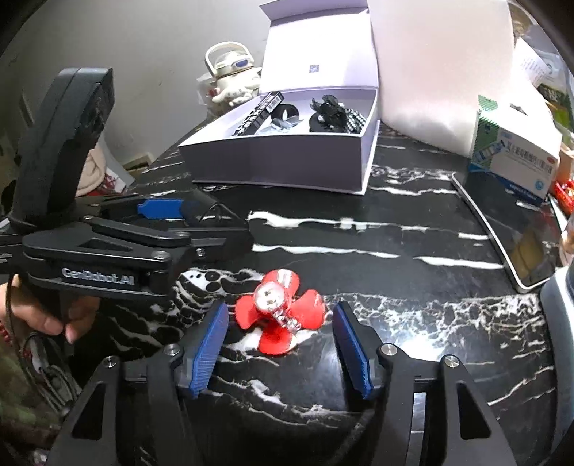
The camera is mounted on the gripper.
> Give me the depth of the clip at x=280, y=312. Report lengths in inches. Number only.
4.3
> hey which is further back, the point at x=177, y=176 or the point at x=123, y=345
point at x=177, y=176
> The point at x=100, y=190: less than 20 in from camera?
no
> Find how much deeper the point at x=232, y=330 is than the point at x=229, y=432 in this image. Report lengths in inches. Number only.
1.9
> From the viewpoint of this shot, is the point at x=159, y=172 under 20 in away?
yes
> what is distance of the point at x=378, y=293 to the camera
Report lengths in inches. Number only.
5.1
